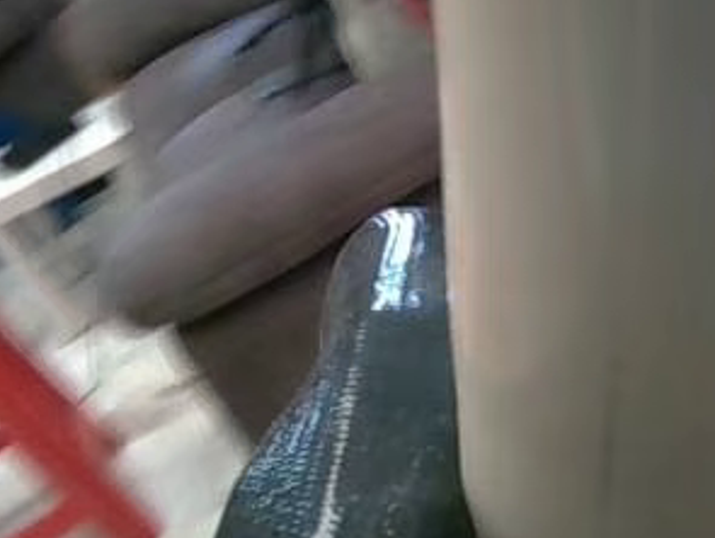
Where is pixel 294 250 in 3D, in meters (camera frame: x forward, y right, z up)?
(0.876, -0.053, 0.017)

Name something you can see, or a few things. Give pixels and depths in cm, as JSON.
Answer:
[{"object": "cream broom handle", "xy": [672, 119], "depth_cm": 6.0}]

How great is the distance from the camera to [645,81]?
0.193 feet

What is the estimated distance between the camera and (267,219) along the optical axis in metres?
0.872

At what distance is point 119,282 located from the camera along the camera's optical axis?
2.895 ft

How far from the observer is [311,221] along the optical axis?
2.865 ft

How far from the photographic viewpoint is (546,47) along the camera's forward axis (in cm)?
6.1

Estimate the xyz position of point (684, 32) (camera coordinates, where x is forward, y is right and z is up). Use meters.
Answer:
(0.056, 0.020, 0.014)

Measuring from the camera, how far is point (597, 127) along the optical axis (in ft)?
0.203

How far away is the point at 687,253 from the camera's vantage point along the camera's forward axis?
6.5cm

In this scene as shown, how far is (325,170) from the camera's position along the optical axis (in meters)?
0.882
